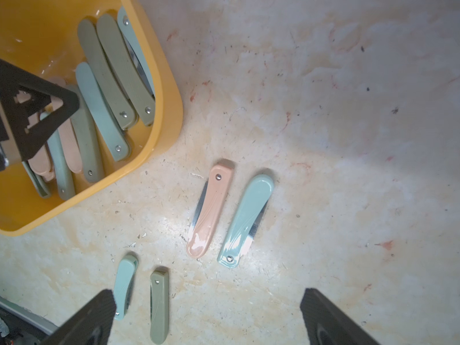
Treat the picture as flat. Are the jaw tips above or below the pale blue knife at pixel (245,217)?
below

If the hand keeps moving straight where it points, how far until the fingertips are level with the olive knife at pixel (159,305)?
0.087 m

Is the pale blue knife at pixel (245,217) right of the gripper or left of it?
right

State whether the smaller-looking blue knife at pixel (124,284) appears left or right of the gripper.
left

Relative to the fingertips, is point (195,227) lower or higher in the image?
higher

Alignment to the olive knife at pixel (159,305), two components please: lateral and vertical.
left by 0.064 m / down by 0.145 m

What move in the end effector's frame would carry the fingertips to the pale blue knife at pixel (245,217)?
right by 0.033 m / down by 0.023 m / forward by 0.089 m

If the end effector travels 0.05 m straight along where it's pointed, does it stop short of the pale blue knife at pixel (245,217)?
yep

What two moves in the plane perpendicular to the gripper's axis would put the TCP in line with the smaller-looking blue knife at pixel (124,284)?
left by 0.110 m / down by 0.129 m

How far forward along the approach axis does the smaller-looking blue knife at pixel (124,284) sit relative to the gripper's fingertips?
0.102 m

